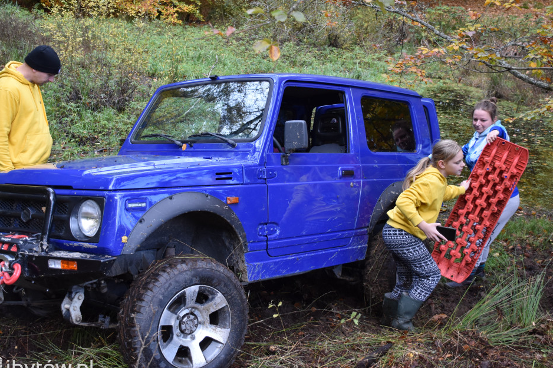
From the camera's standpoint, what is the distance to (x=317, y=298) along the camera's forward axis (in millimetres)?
4242

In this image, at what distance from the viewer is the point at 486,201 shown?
379 centimetres

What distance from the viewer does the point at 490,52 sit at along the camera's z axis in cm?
574

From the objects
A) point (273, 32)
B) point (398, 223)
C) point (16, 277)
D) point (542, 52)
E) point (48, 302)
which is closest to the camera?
point (16, 277)

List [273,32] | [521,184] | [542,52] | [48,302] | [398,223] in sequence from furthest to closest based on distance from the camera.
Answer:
[273,32] → [521,184] → [542,52] → [398,223] → [48,302]

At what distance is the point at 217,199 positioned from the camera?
9.60 feet

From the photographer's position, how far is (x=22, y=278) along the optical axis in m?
2.61

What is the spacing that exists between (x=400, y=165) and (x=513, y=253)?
2123mm

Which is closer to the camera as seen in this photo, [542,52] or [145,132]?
[145,132]

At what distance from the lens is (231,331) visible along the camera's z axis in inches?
111

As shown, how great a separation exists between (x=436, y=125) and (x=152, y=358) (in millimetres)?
3676

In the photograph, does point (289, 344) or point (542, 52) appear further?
point (542, 52)

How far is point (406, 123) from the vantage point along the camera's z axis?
452 cm

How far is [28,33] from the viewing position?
11205mm

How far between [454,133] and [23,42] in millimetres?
9995

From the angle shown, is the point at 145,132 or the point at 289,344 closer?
the point at 289,344

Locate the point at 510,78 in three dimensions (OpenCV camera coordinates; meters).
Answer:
(6.56, -2.98, 13.09)

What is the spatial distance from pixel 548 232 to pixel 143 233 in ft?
18.5

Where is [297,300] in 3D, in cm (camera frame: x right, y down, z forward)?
(20, 109, 434)

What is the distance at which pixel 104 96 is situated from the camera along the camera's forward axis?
8.93 meters

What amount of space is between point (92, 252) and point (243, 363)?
46.9 inches

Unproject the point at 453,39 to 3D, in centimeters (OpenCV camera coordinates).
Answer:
(216, -177, 571)

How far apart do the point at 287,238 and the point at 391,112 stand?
5.71 ft
